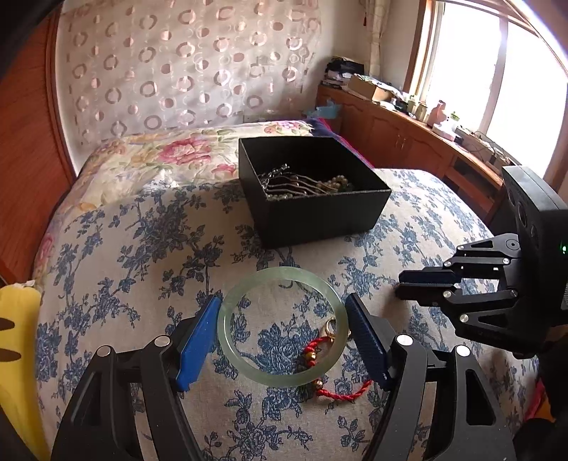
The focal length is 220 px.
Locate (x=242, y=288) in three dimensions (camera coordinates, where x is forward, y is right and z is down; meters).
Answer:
(0.132, -0.025, 0.029)

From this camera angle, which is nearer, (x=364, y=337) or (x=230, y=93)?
(x=364, y=337)

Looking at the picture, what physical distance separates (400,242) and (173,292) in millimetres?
239

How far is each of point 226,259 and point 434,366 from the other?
170 millimetres

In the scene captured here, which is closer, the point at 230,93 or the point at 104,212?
the point at 104,212

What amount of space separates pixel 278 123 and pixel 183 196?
123.1cm

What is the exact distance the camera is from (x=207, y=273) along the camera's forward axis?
17.5 cm

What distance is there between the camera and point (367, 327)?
0.281 feet

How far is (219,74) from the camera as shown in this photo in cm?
140.1

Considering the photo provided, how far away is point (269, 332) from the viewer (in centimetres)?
14.8

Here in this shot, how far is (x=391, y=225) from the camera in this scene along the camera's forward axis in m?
0.247

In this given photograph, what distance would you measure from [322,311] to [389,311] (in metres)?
0.062

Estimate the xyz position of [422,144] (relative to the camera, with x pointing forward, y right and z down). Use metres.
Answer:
(1.104, 0.899, -0.625)

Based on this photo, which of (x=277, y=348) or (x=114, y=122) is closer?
(x=277, y=348)

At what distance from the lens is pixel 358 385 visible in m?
0.124

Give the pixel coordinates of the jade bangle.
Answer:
[282,326]

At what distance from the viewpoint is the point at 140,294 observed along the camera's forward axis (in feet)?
0.495

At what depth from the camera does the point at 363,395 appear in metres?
0.119
